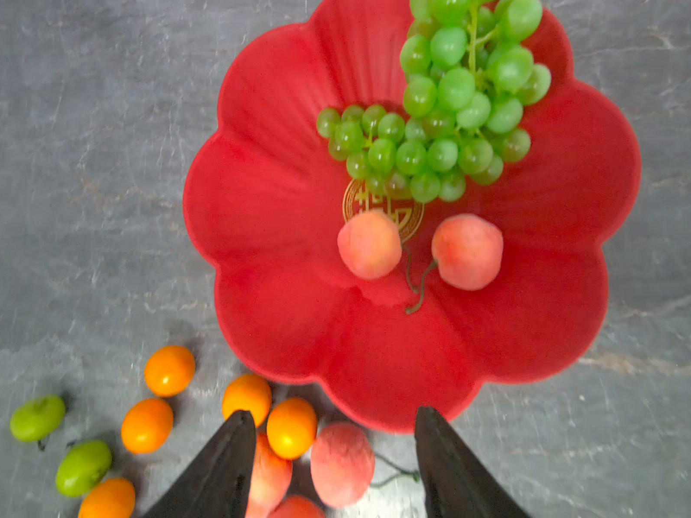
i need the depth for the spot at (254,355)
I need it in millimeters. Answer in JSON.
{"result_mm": 169}
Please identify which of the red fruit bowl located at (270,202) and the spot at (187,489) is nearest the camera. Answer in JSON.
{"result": "spot at (187,489)"}
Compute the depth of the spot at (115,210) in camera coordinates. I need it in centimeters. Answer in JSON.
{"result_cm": 24.9}
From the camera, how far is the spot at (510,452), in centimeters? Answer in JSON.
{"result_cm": 19.1}
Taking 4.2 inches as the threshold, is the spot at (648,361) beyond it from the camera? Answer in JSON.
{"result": true}
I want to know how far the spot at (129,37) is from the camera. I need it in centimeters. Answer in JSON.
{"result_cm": 27.0}
